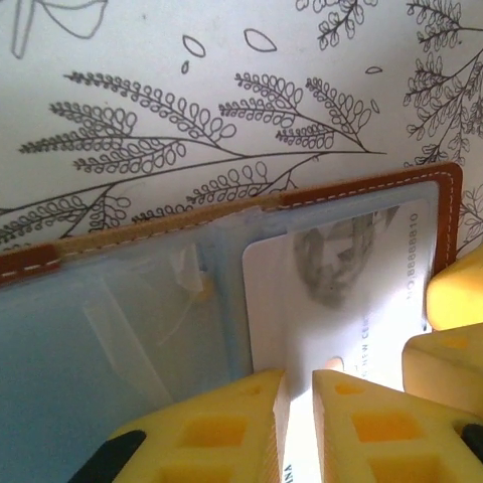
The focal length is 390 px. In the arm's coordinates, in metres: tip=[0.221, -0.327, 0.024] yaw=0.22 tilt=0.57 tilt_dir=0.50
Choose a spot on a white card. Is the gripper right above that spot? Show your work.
White card: at (336, 289)
Going straight down, the gripper lands at: (295, 377)
Gap right in the image ≈ 0.011 m
Gap up in the image ≈ 0.021 m
Image right, in the arm's axes = (cos(yaw), sin(yaw)) = (cos(0.22), sin(0.22)) = (0.976, 0.218)
Image up, in the arm's axes = (-sin(yaw), cos(yaw)) = (-0.218, 0.976)
Move = gap right × image right + gap up × image up = 0.011 × (0.976, 0.218) + 0.021 × (-0.218, 0.976) = (0.006, 0.023) m
New position = tip + move = (0.221, -0.327) + (0.006, 0.023) = (0.227, -0.304) m
Length of the move = √(0.006² + 0.023²) = 0.024 m
Lined up (within 0.02 m)? 0.024 ≥ 0.02, so no
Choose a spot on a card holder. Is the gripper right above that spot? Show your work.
Card holder: at (99, 329)
Going straight down, the gripper lands at: (295, 377)
Gap right in the image ≈ -0.040 m
Gap up in the image ≈ 0.025 m
Image right, in the arm's axes = (cos(yaw), sin(yaw)) = (cos(0.22), sin(0.22)) = (0.976, 0.218)
Image up, in the arm's axes = (-sin(yaw), cos(yaw)) = (-0.218, 0.976)
Move = gap right × image right + gap up × image up = -0.040 × (0.976, 0.218) + 0.025 × (-0.218, 0.976) = (-0.044, 0.016) m
New position = tip + move = (0.221, -0.327) + (-0.044, 0.016) = (0.177, -0.311) m
Length of the move = √((-0.044)² + 0.016²) = 0.047 m
Lined up (within 0.02 m)? 0.047 ≥ 0.02, so no
